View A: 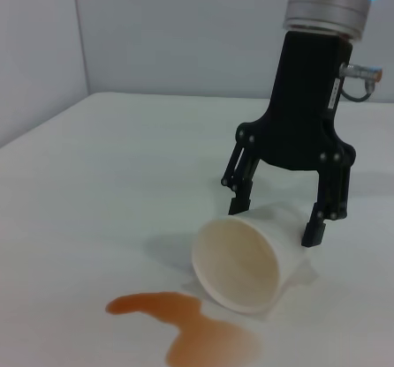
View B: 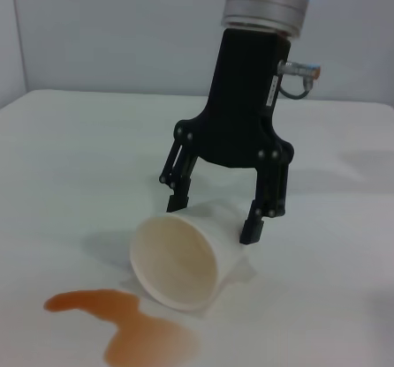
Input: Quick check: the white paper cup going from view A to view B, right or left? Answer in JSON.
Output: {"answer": "left"}
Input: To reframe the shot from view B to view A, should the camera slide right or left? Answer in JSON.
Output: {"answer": "left"}
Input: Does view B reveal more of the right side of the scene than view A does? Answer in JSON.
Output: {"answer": "yes"}
